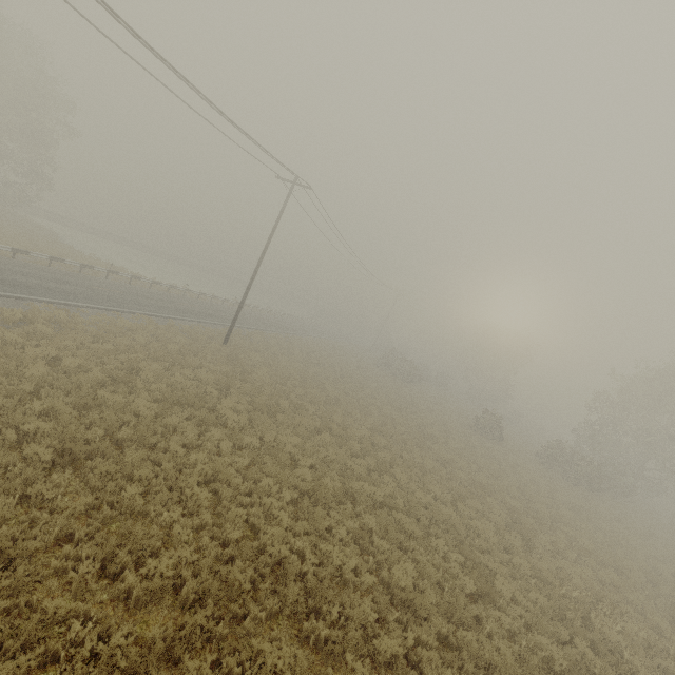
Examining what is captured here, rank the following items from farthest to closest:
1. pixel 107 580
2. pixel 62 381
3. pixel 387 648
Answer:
pixel 62 381, pixel 387 648, pixel 107 580

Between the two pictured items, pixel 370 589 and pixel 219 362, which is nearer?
pixel 370 589

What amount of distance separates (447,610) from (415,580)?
3.16 ft

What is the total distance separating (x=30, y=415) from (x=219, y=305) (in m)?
30.0

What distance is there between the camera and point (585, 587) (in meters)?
12.8

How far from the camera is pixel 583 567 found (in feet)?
44.7

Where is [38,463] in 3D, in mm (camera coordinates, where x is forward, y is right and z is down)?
(7418, -6572, 2770)

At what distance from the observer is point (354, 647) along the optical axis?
6.40 meters

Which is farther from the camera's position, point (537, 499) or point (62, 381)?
point (537, 499)

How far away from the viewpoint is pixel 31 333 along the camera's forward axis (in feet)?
43.0

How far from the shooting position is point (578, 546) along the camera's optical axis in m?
16.0

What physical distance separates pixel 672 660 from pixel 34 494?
57.8ft

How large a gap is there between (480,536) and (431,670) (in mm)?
7514

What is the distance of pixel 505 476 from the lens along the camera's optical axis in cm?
2202

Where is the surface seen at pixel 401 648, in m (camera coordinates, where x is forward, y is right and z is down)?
(6.59, 1.25, 6.07)

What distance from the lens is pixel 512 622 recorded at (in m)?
9.24

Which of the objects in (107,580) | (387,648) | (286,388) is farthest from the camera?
(286,388)

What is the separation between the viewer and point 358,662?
5.93 meters

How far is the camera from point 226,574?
7.14 m

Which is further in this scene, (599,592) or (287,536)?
(599,592)
